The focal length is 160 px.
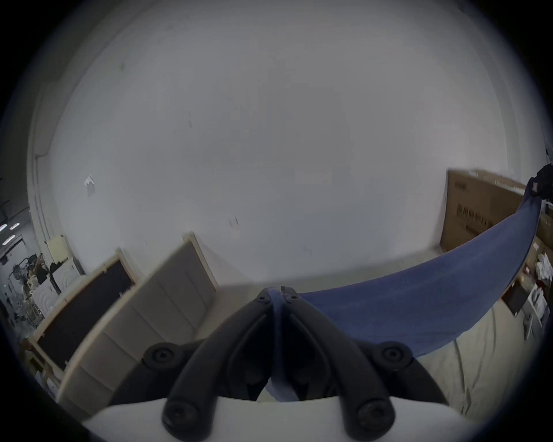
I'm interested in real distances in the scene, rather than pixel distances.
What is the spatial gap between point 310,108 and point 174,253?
872 mm

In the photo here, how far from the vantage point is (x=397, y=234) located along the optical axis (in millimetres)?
731

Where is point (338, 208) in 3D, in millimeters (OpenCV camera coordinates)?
(281, -59, 714)

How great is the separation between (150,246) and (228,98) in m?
1.046

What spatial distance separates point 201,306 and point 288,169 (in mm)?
795

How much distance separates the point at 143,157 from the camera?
0.689 meters

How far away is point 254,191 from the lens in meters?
0.721

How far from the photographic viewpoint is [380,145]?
57.9 cm

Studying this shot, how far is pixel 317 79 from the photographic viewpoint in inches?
19.78

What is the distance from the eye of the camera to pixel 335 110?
1.807 feet

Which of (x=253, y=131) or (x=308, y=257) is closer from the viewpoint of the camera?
(x=253, y=131)

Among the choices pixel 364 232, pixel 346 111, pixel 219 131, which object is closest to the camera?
pixel 346 111

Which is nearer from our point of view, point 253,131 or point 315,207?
point 253,131

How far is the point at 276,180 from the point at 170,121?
2.070 feet

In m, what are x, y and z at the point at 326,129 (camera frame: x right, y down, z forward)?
(0.203, -0.382, 0.588)

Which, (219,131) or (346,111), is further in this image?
(219,131)

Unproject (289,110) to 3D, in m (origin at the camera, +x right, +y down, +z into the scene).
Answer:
(0.051, -0.460, 0.572)

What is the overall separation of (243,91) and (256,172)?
1.246ft

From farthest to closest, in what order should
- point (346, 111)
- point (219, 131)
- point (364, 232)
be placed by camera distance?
point (364, 232), point (219, 131), point (346, 111)

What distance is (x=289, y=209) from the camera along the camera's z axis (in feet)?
2.419

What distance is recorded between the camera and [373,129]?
1.825 ft

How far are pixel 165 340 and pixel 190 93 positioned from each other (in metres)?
1.092

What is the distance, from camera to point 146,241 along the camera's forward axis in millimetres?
907
